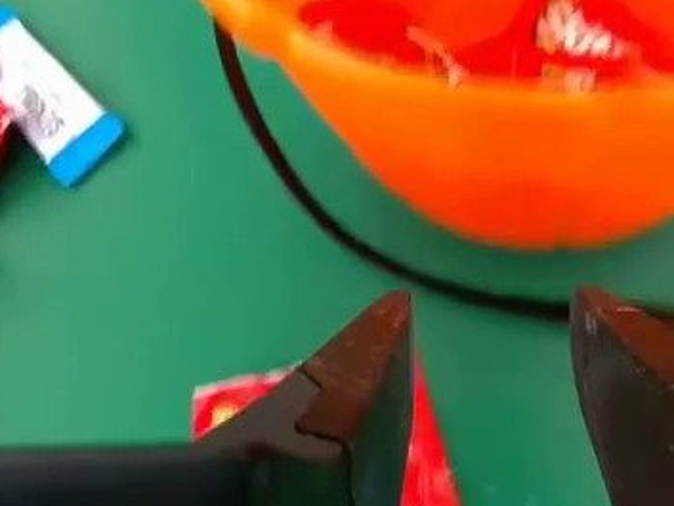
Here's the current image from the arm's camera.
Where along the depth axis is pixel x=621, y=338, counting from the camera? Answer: approx. 78 mm
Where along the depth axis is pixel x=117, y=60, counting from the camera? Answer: approx. 294 mm
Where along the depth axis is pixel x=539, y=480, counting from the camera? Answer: approx. 201 mm
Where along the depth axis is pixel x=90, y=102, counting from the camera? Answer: approx. 275 mm
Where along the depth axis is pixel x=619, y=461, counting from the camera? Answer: approx. 81 mm
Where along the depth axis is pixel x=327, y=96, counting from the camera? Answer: approx. 124 mm
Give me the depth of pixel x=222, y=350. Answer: approx. 242 mm
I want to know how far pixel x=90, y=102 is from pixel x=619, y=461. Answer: approx. 257 mm
